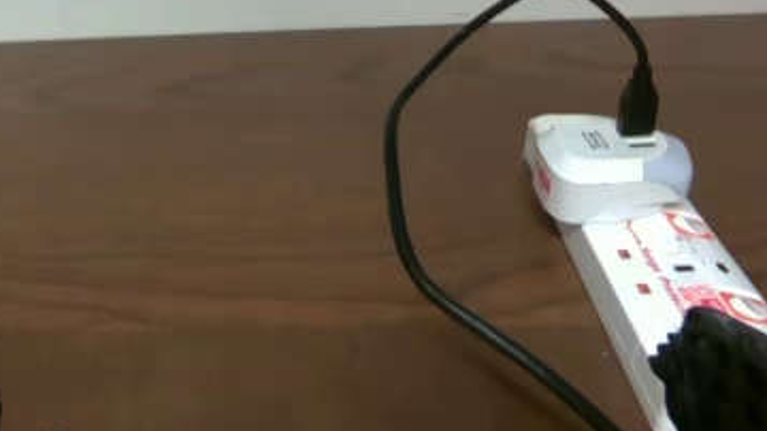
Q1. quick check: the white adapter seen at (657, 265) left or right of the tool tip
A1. right

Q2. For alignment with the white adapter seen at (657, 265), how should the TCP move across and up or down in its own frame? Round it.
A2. right 15cm / down 10cm

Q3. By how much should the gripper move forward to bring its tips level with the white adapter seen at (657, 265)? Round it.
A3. roughly 17cm

